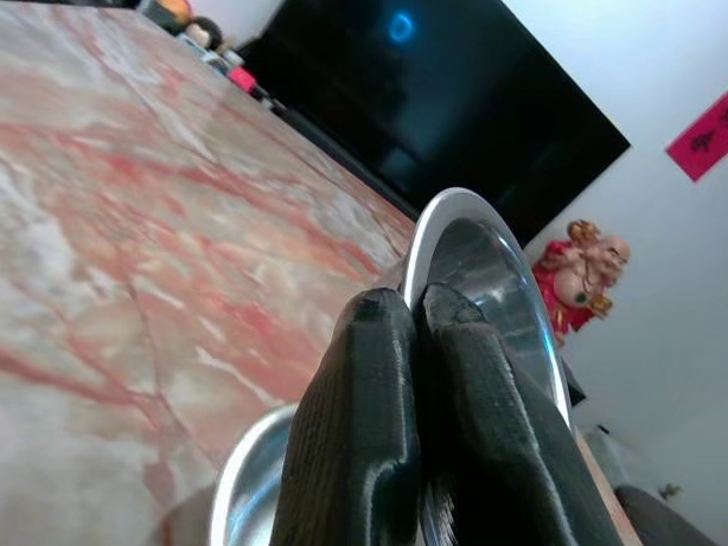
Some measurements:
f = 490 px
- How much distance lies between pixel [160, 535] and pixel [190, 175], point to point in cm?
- 35.3 centimetres
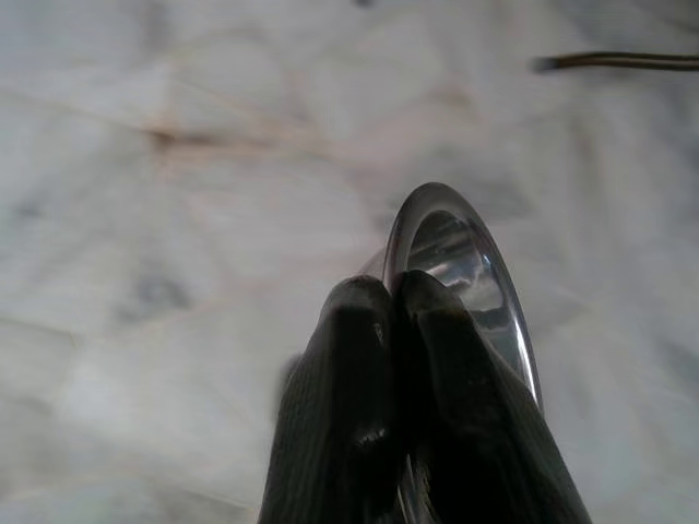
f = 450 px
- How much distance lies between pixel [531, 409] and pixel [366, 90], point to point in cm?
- 80.3 centimetres
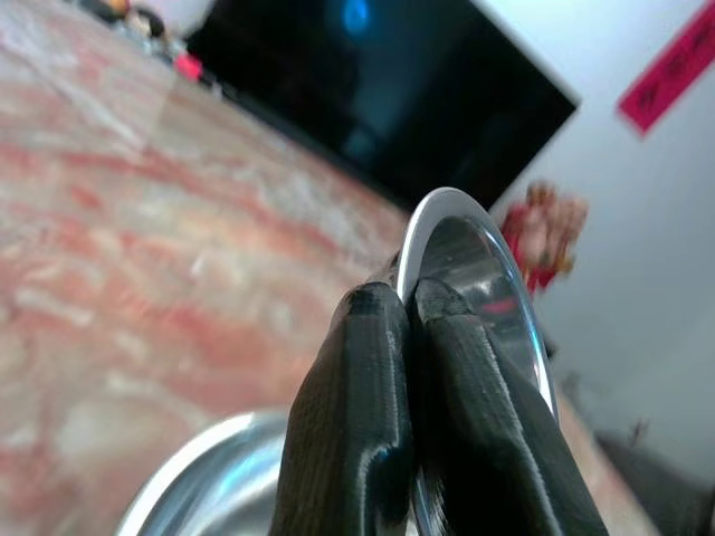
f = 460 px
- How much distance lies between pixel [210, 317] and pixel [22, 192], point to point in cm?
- 13.9 centimetres
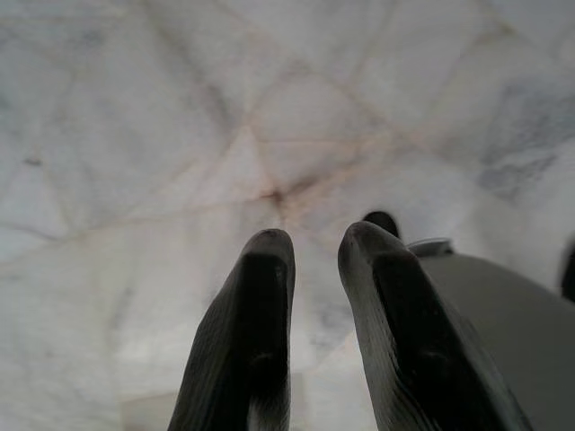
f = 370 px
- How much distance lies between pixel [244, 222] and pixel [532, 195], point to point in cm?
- 50.1 centimetres
